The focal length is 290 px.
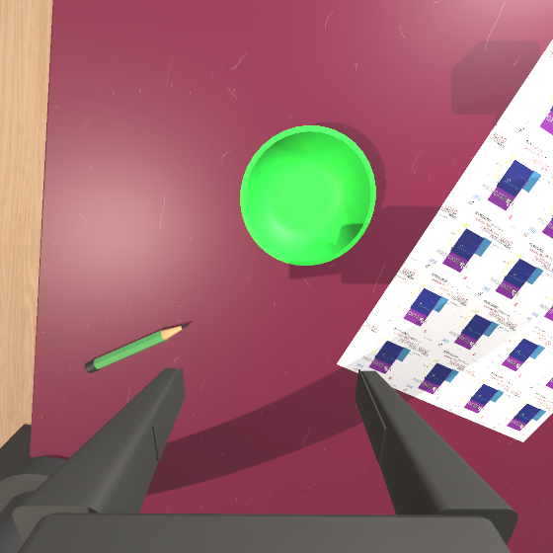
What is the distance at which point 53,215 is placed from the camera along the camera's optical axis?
200 mm

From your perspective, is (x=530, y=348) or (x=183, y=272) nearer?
(x=183, y=272)

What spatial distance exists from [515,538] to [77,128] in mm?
579

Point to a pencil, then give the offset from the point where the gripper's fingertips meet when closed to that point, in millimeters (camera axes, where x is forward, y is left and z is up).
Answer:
(131, 349), offset (101, 110, -11)

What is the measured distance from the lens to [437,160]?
7.64 inches

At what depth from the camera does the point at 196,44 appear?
0.555ft

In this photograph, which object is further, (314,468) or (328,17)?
(314,468)

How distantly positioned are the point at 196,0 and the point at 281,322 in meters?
0.208

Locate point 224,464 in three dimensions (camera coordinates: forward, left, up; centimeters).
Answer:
(28.2, 5.0, -18.2)

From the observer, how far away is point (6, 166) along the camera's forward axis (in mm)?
905

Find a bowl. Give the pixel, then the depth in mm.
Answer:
(307, 196), 196 mm

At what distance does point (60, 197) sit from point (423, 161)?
243 mm

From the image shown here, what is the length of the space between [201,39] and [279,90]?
52 mm

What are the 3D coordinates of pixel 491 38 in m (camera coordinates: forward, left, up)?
(0.172, -0.127, 0.141)

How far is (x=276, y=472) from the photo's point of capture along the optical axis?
28.8 cm

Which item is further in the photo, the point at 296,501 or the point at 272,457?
the point at 296,501

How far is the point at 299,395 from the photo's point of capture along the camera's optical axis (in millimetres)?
257

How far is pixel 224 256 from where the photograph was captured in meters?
0.212

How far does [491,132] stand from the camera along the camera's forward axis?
0.620ft
